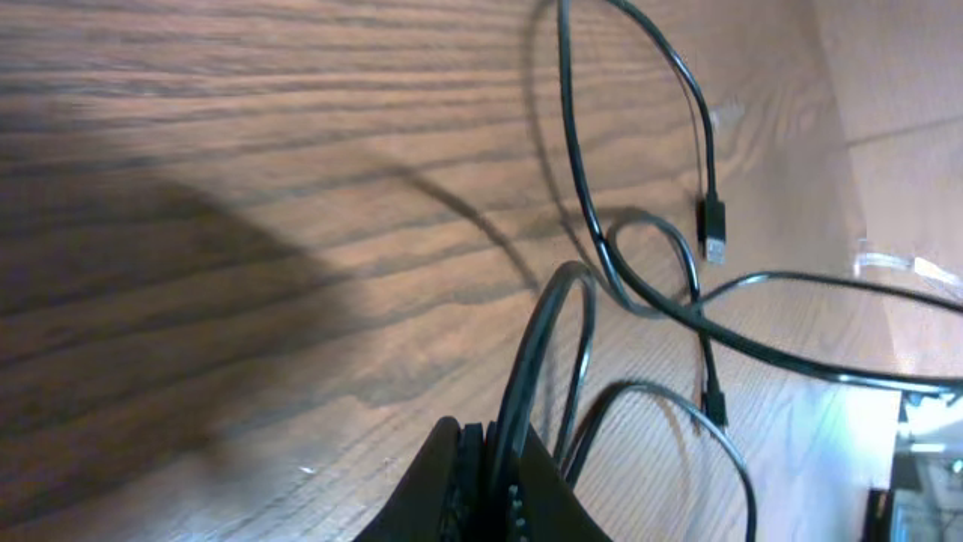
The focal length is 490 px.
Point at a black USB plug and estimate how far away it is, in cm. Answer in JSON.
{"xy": [710, 219], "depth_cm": 29.1}
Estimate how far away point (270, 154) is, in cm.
12.0
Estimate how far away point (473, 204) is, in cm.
16.6
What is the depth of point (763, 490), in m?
0.31
